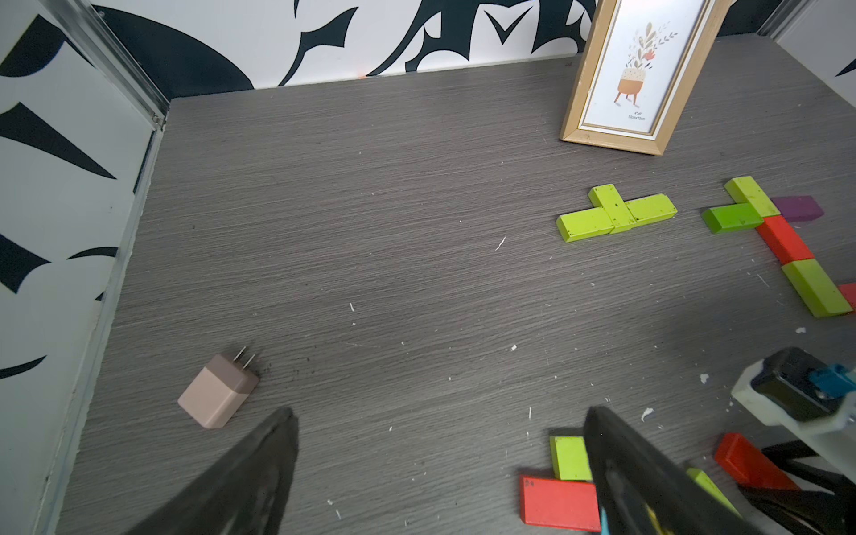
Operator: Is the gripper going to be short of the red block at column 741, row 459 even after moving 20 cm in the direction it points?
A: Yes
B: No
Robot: B: No
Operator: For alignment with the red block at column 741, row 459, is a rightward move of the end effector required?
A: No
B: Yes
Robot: B: Yes
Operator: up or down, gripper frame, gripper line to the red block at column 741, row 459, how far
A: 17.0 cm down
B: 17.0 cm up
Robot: A: 17.0 cm down
